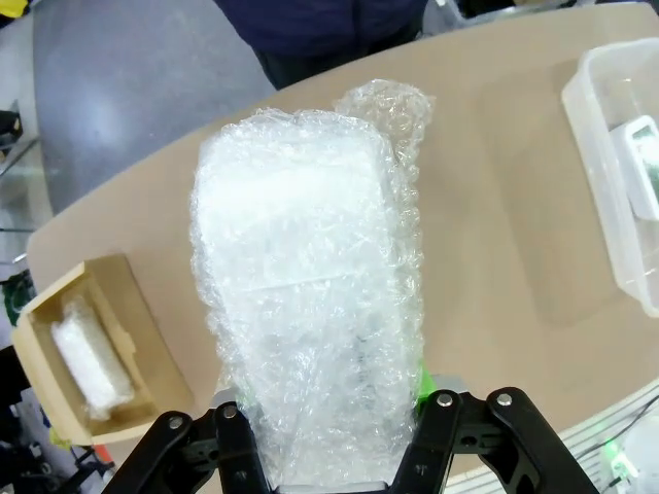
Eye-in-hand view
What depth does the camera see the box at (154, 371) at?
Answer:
approximately 45.4 cm
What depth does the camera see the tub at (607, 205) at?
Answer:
approximately 37.5 cm
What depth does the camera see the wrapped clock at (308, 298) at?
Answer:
approximately 9.8 cm
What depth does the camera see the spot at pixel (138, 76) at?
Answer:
approximately 143.6 cm
